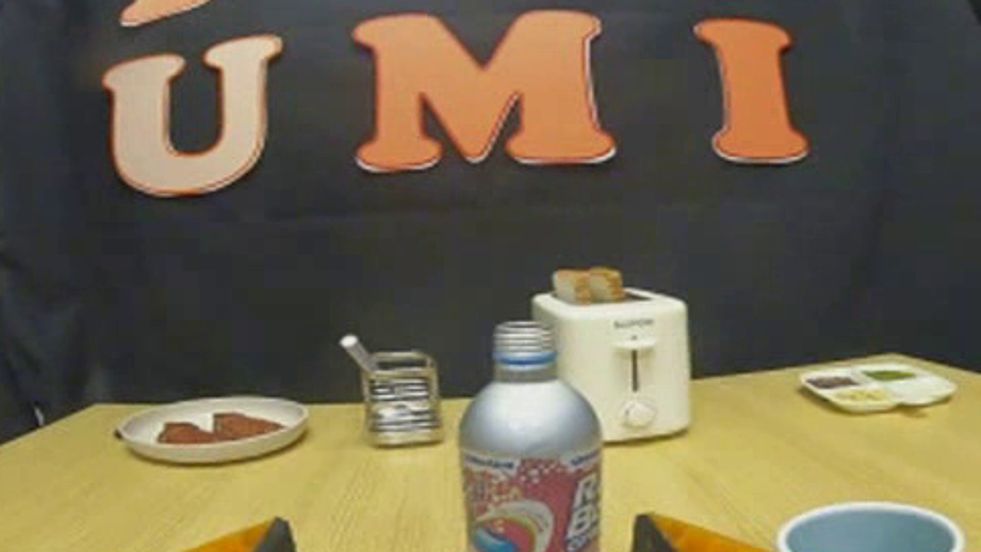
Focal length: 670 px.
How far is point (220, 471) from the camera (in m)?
0.569
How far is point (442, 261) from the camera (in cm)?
91.1
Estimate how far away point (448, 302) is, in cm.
91.6
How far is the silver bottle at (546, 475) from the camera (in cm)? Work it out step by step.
Real size ≈ 6.4 cm
Endpoints: (460, 481), (602, 472)
Size in the image = √((602 - 460)² + (481 - 472)²) = 142 px
Distance from the camera = focal length · real size / size in the image = 670 · 6.4 / 142 = 30.2 cm
